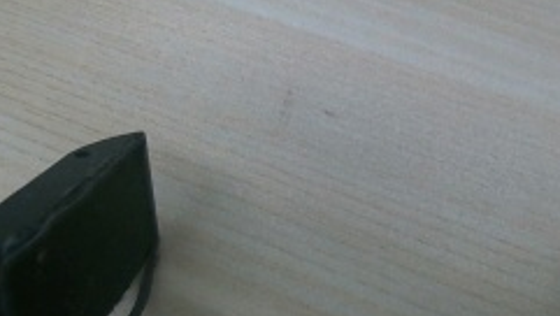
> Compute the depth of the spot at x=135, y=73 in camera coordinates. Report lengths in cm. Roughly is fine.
12 centimetres.
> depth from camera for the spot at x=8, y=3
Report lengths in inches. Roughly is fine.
5 inches.
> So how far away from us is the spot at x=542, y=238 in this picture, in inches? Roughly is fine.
4 inches.
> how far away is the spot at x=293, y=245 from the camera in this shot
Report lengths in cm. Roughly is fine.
10 centimetres.
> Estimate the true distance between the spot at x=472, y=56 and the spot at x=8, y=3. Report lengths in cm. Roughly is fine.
11 centimetres.
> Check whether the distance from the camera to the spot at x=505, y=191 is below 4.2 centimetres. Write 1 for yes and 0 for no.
0
